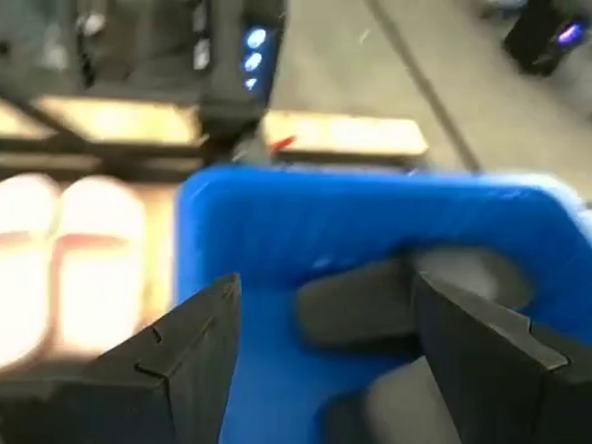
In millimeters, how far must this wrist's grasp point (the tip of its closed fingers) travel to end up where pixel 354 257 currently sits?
391

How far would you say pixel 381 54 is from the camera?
2.881 meters

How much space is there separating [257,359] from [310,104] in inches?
80.57

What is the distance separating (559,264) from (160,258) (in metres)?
0.479

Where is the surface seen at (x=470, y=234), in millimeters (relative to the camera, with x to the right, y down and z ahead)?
(214, 16, 491)

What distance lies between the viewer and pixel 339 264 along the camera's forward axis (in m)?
0.503

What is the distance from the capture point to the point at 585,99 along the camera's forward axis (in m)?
3.024

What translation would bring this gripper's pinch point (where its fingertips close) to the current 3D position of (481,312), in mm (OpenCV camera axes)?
(25, 0, -31)

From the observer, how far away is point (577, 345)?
0.065 meters

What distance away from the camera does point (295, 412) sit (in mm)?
446

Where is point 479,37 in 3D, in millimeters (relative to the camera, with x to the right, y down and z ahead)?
(1576, -1586, 3407)

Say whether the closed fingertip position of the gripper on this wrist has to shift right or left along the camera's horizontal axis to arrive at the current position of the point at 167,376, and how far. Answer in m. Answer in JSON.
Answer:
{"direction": "left", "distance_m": 0.030}

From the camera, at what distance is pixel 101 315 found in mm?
436

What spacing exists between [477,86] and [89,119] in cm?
291.0

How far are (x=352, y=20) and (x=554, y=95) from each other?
65.29 inches

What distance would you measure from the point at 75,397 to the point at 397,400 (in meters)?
0.402

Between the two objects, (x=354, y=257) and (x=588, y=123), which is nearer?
(x=354, y=257)

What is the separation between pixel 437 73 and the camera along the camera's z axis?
2877 mm

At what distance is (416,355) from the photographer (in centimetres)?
49.6

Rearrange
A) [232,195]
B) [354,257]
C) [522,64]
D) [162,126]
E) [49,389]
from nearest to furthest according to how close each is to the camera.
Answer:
[49,389], [232,195], [354,257], [162,126], [522,64]

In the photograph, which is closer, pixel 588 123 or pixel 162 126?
pixel 162 126

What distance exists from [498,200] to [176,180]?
429 millimetres

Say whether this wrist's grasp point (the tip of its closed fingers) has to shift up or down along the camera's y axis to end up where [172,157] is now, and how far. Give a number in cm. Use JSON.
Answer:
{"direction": "up", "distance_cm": 11.3}

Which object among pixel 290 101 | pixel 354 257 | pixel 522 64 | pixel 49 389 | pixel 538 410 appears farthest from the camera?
pixel 522 64

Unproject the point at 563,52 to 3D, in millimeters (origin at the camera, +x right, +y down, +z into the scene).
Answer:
(1985, -1260, 2931)

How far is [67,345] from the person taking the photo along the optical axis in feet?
1.344

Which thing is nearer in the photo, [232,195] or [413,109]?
[232,195]
